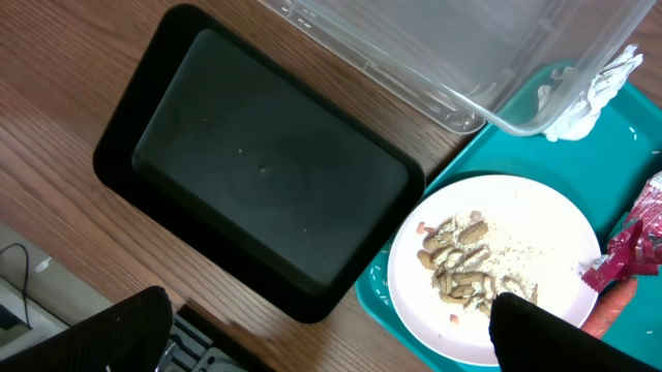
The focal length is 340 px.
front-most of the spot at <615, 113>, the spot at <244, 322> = spot at <615, 113>
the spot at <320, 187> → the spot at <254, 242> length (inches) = 3.6
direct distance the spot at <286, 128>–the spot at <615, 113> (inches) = 11.6
